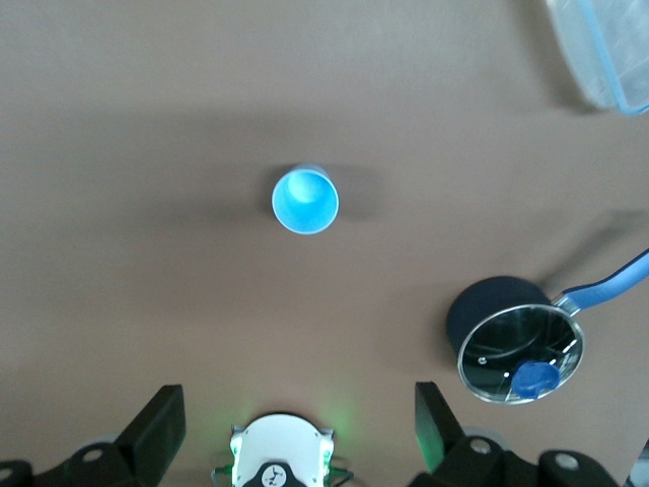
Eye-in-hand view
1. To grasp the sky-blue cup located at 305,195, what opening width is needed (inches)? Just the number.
3.3
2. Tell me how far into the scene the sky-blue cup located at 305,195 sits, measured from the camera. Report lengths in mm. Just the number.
528
